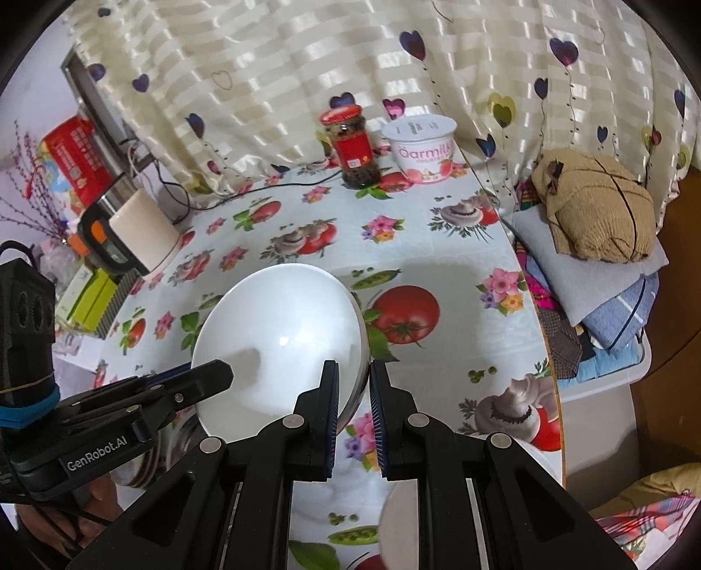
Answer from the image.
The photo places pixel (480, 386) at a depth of 19.4 cm.
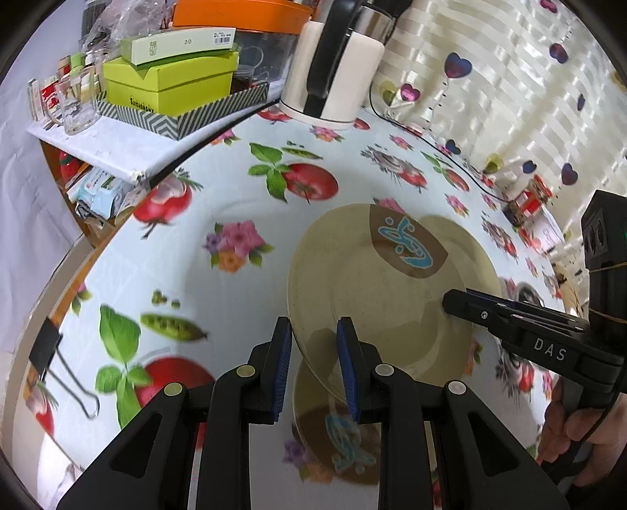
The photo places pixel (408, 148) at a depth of 41.3 cm.
